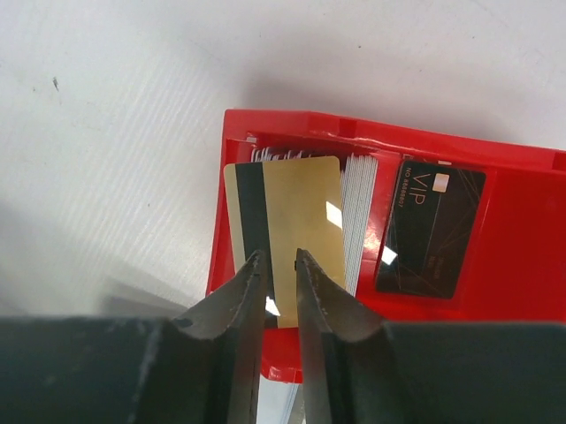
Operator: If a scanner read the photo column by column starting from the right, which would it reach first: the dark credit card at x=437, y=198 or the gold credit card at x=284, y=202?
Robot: The dark credit card.
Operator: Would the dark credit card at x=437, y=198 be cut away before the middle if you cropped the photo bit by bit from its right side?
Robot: Yes.
